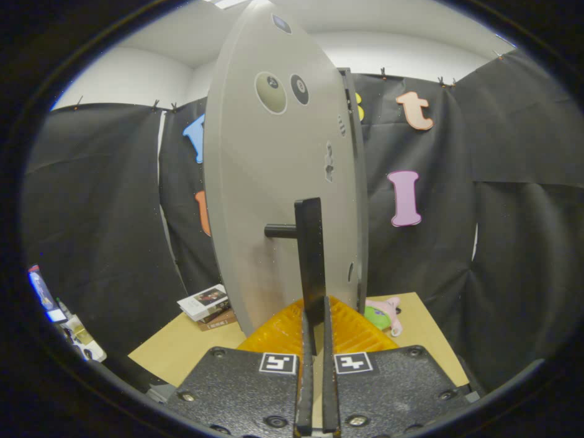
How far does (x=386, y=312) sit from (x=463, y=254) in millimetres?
631

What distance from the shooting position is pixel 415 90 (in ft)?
2.275

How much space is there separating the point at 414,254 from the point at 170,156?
1577mm

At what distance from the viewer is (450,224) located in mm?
763

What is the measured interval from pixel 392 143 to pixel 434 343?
1.001 m

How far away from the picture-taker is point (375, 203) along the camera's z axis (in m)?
0.877

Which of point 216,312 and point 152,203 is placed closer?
point 216,312

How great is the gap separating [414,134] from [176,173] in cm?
135.6

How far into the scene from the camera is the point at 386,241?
0.883 m

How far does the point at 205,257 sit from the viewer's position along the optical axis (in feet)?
3.457

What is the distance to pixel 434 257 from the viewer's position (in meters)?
0.815

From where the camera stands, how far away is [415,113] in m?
0.730

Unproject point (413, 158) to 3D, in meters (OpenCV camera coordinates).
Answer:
(0.572, -0.337, 0.785)

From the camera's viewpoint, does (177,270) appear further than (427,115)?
Yes

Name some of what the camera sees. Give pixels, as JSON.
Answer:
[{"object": "grey shoe cabinet door", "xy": [276, 193]}, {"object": "wooden table", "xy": [177, 348]}]

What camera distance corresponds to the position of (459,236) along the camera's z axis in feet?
2.453

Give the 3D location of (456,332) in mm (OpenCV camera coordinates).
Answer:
(998, 829, 705)
